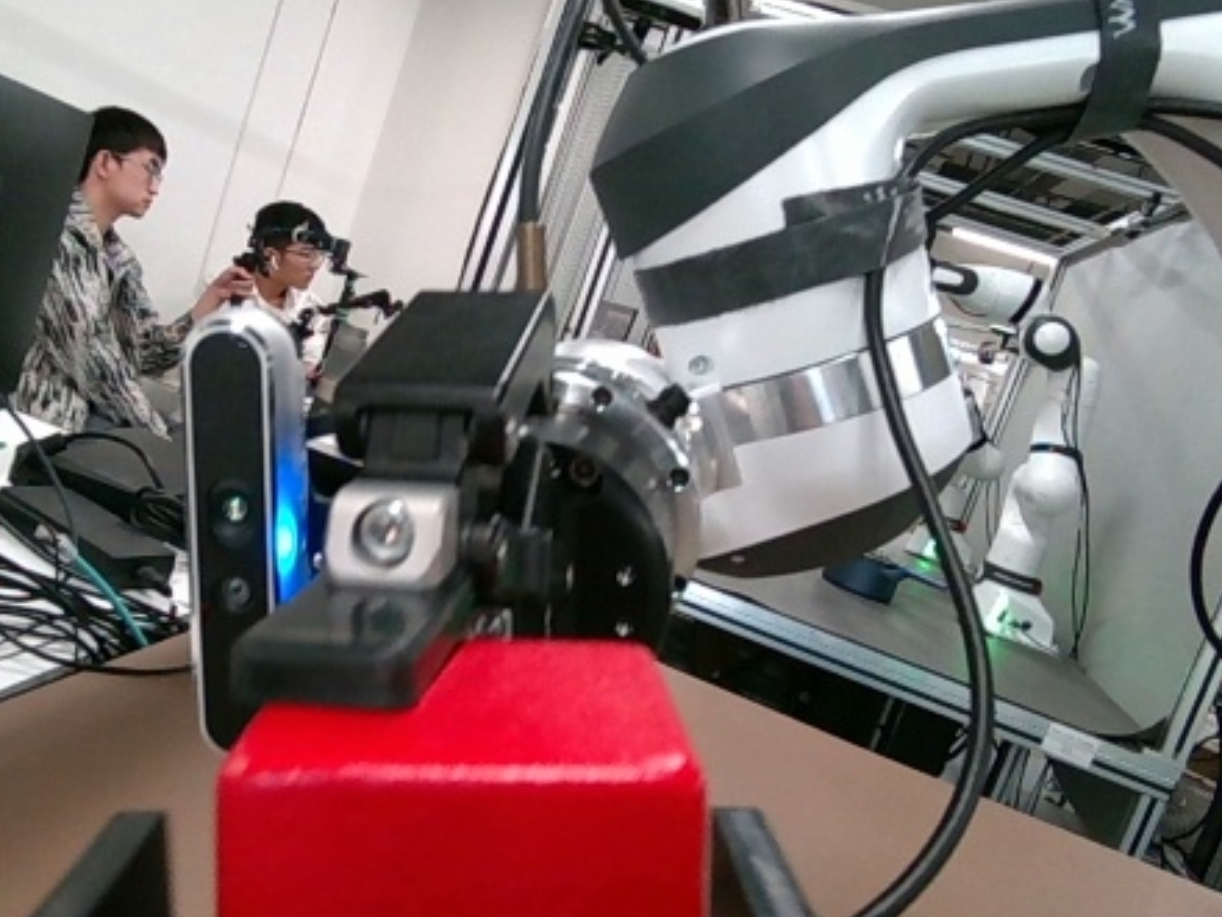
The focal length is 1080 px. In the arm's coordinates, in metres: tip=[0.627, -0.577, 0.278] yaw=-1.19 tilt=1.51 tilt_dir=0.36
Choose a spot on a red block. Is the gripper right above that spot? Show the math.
Red block: at (462, 882)
Spot straight below the gripper: (438, 844)
Offset right in the picture: about 0.000 m
Offset up in the picture: about -0.042 m
Picture right, in the arm's axes = (cos(yaw), sin(yaw)) = (cos(-1.19), sin(-1.19)) = (0.372, -0.928)
Picture up, in the arm's axes = (-sin(yaw), cos(yaw)) = (0.928, 0.372)
Move = offset right * picture right + offset up * picture up = 0.000 * (0.372, -0.928) + (-0.042) * (0.928, 0.372) = (-0.039, -0.016) m
New position = tip + move = (0.627, -0.577) + (-0.039, -0.016) = (0.588, -0.593) m
Length of the move = sqrt((-0.039)^2 + (-0.016)^2) = 0.042 m
Lined up (within 0.02 m)? 0.042 >= 0.02, so no
